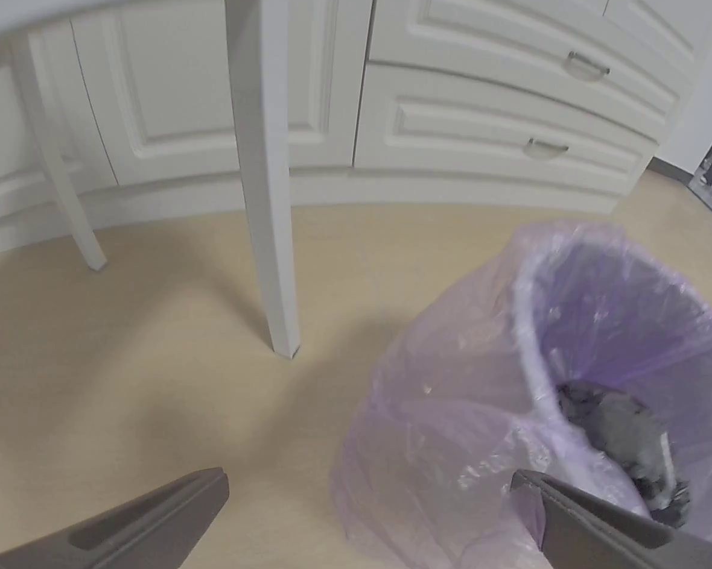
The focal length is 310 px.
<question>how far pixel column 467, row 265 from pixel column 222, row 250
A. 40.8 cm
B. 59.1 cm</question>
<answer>A. 40.8 cm</answer>
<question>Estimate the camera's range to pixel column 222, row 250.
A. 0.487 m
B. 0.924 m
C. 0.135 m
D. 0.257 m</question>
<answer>A. 0.487 m</answer>
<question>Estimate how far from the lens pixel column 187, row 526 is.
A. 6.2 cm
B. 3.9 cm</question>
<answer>A. 6.2 cm</answer>
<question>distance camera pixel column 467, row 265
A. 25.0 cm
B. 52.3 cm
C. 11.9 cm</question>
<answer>B. 52.3 cm</answer>
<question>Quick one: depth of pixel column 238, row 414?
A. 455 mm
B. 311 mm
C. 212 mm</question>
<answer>B. 311 mm</answer>
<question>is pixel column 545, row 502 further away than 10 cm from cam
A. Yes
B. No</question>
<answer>B. No</answer>
